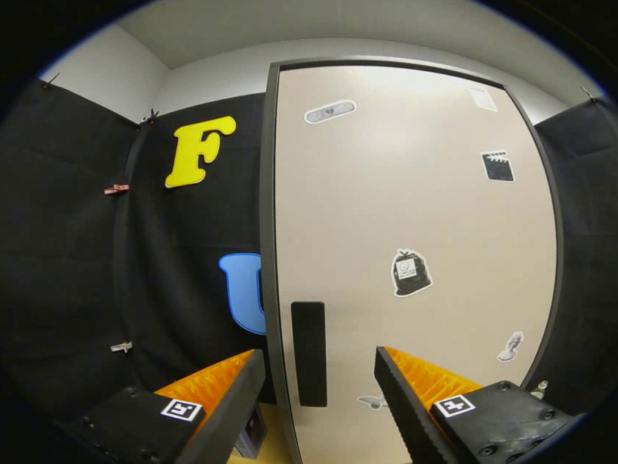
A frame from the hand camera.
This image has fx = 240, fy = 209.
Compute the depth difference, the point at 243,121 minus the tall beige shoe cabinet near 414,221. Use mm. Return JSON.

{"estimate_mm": 526}

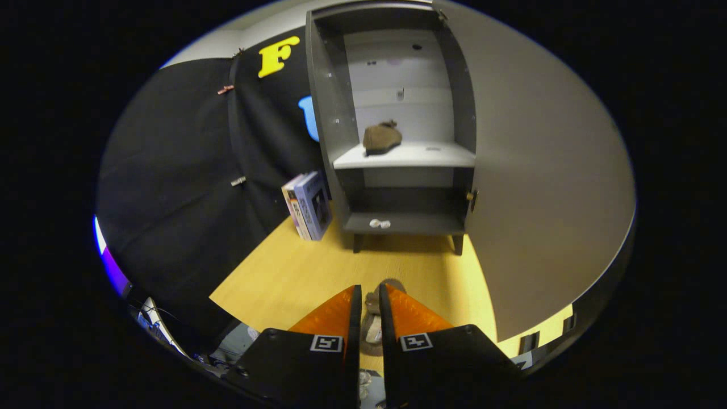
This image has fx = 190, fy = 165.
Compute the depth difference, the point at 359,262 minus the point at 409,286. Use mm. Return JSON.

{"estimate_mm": 92}

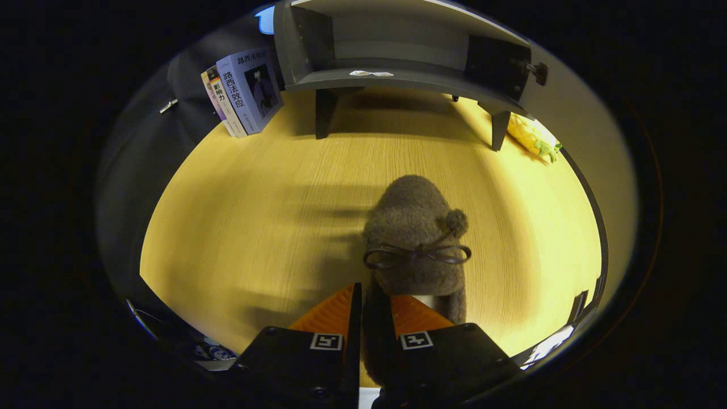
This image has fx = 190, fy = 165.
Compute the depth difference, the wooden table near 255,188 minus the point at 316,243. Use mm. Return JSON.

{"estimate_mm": 34}

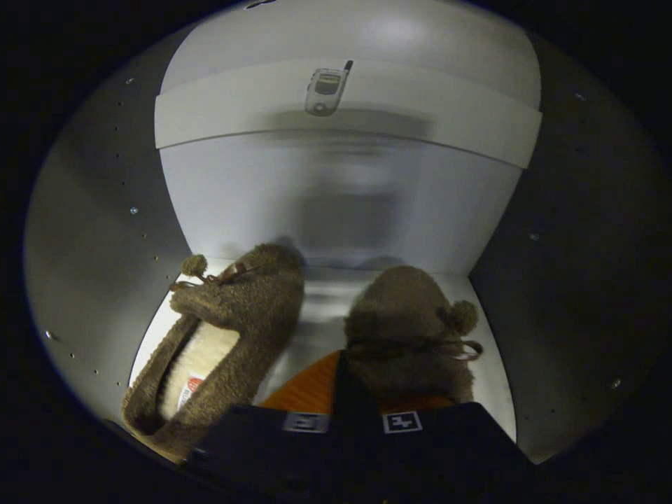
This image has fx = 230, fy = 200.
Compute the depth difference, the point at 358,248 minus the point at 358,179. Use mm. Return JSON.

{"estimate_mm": 56}

